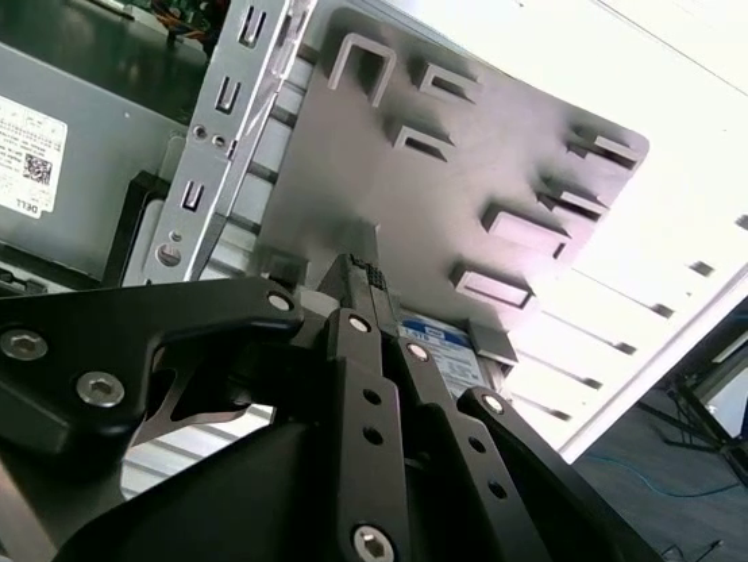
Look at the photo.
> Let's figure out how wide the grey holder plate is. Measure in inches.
8.4
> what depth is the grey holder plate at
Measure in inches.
13.8
